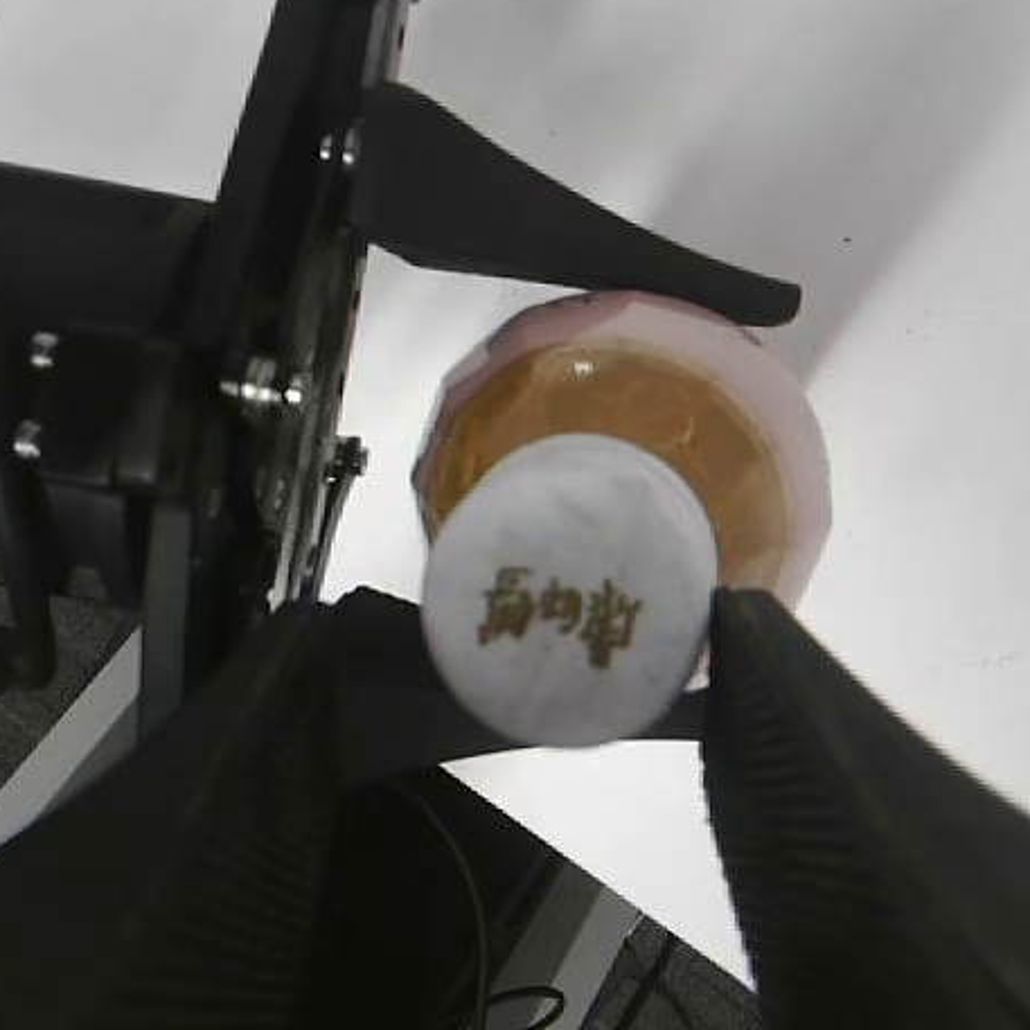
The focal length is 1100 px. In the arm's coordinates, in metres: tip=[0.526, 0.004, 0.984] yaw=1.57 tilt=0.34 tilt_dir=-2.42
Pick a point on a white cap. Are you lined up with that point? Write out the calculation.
White cap: pixel (573, 589)
Where the gripper would land: (521, 680)
Offset right in the picture ~ 0.007 m
Offset up in the picture ~ 0.013 m
Picture right, in the arm's axes = (cos(yaw), sin(yaw)) = (cos(1.57), sin(1.57)) = (0.001, 1.000)
Picture up, in the arm's axes = (-sin(yaw), cos(yaw)) = (-1.000, 0.001)
Move = offset right * picture right + offset up * picture up = 0.007 * (0.001, 1.000) + 0.013 * (-1.000, 0.001) = (-0.013, 0.007) m
New position = tip + move = (0.526, 0.004) + (-0.013, 0.007) = (0.513, 0.011) m
Length of the move = sqrt((-0.013)**2 + 0.007**2) = 0.015 m
Lined up (within 0.02 m)? 0.015 < 0.02, so yes
